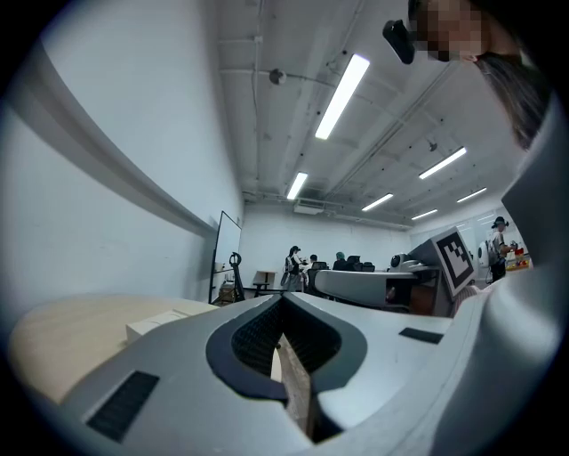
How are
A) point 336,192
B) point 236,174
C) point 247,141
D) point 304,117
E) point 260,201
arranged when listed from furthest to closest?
point 260,201 → point 336,192 → point 236,174 → point 247,141 → point 304,117

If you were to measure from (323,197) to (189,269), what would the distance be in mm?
4092

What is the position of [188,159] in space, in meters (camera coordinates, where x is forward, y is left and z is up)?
(1.016, 0.859, 0.594)

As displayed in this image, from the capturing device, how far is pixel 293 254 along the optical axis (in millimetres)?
3905

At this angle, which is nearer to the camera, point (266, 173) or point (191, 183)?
point (191, 183)

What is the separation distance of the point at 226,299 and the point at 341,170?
4029 mm

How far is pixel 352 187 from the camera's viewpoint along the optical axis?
3883 mm

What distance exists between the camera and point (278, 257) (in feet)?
13.675

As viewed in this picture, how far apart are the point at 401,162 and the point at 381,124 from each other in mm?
1528

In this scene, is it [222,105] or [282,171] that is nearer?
[222,105]

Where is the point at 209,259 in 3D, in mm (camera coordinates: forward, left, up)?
(2150, 1284, -618)

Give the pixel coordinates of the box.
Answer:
[156,323]

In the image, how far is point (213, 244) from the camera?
2.323m

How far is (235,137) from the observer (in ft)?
6.780

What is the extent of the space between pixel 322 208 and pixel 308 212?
1.701 feet

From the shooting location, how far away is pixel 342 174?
3.184m

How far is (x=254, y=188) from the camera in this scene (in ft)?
12.060

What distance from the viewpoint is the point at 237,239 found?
2.646m
